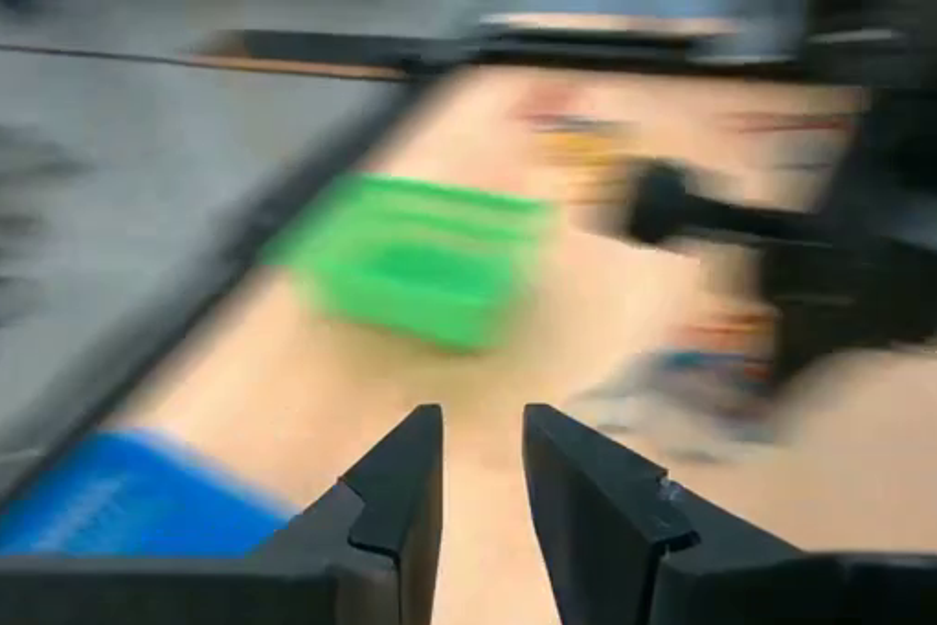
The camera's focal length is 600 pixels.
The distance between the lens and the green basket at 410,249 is 46.7 cm.
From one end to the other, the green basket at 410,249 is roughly 16.9 cm.
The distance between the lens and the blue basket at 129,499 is 31.9 cm.
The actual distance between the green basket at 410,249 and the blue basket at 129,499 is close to 26.1 cm.
